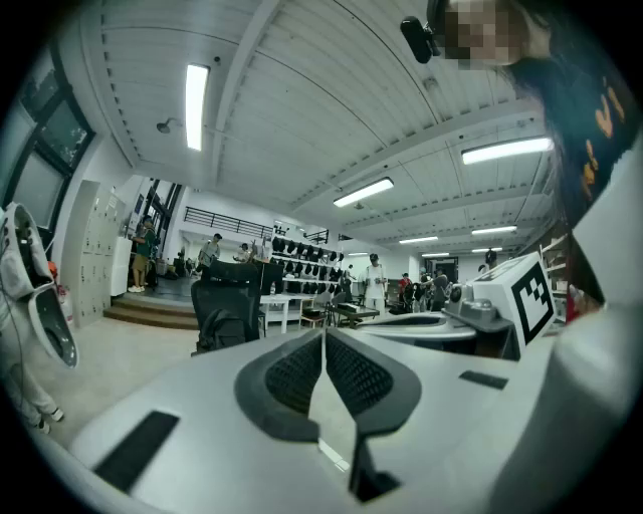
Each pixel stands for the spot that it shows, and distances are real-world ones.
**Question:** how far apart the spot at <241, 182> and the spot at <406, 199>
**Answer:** 11.4 ft.

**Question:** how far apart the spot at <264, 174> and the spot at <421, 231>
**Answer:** 15.4 ft.

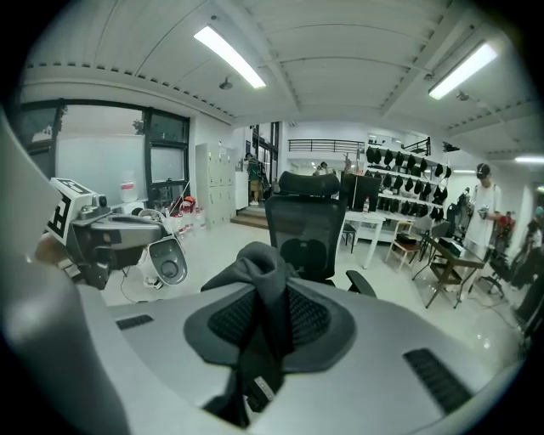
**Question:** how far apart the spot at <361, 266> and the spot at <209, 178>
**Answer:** 10.1 ft.

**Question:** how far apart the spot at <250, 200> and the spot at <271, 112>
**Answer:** 8.2 ft.

